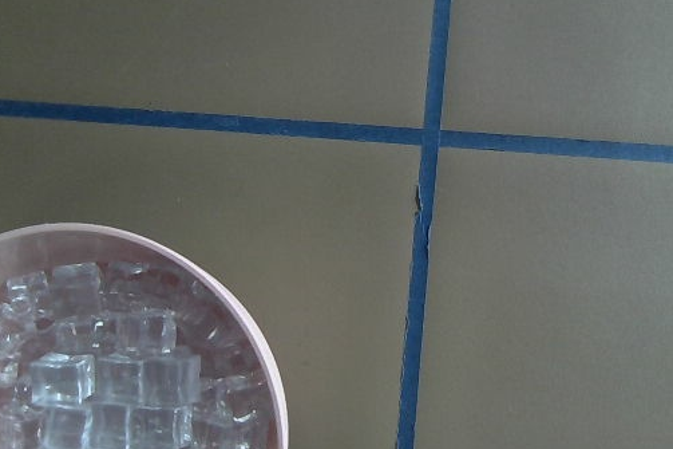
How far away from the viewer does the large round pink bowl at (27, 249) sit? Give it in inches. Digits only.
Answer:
12
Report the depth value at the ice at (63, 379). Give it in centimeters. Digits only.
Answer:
31
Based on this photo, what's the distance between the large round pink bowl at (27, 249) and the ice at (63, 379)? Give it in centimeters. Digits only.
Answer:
7
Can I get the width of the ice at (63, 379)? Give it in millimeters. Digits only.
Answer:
31
